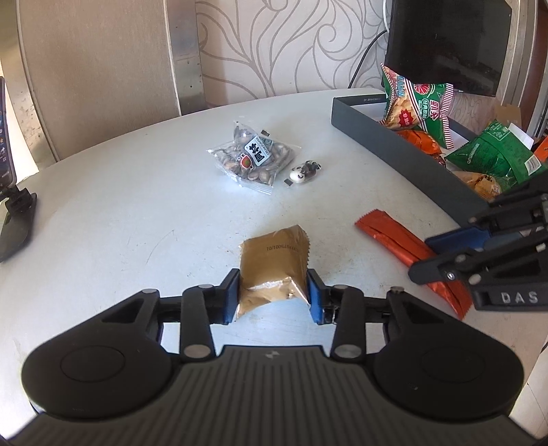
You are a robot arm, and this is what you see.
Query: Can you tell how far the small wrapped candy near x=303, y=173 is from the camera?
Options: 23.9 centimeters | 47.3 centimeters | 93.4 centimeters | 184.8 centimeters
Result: 23.9 centimeters
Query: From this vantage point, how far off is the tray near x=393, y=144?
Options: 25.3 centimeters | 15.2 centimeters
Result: 25.3 centimeters
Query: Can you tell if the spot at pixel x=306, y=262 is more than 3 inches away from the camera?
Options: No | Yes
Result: Yes
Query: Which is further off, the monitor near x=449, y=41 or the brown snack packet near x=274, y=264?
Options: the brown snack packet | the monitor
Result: the monitor
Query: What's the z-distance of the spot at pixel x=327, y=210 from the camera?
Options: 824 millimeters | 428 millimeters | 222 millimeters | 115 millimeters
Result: 222 millimeters
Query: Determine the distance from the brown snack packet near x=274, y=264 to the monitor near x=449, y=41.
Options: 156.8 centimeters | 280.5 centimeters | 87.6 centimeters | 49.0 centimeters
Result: 87.6 centimeters
